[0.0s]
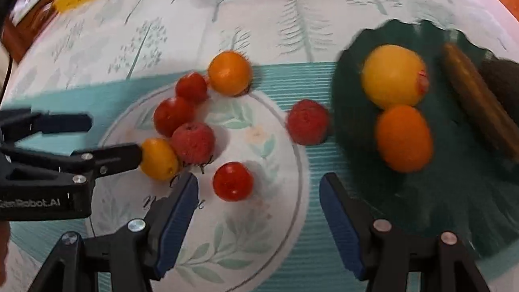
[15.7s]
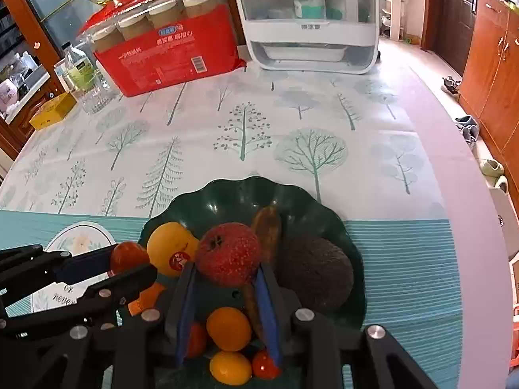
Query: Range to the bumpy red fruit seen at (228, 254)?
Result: 11.0 centimeters.
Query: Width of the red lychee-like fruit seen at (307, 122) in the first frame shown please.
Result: 3.2 centimeters.
